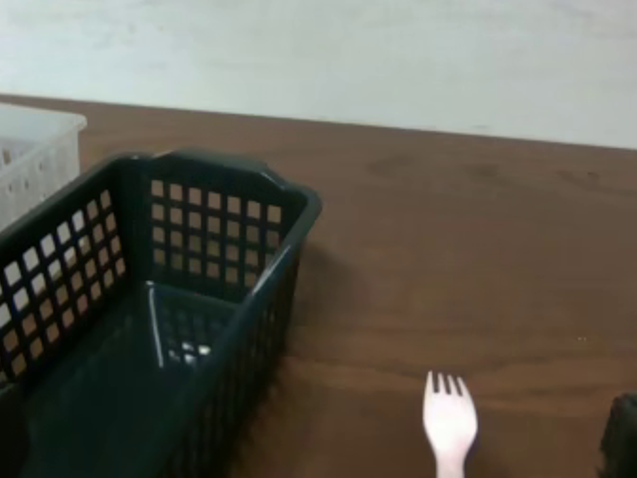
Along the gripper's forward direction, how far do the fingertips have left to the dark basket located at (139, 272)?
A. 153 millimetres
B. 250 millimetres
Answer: B
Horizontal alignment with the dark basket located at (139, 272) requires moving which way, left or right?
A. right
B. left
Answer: B
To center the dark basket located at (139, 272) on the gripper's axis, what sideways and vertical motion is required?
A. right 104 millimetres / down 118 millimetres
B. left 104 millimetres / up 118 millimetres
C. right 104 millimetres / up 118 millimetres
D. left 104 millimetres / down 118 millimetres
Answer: D
